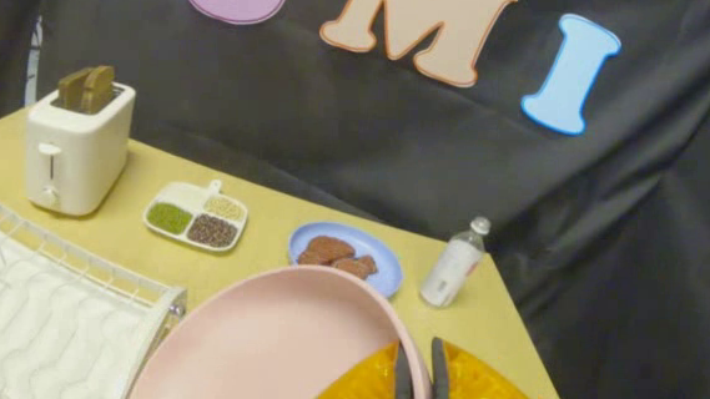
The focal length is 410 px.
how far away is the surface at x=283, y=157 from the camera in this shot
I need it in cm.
98.4 centimeters.
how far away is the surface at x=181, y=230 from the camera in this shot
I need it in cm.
64.9 centimeters.
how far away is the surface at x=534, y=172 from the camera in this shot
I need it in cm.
91.5 centimeters.
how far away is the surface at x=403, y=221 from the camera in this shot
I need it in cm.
101.8 centimeters.
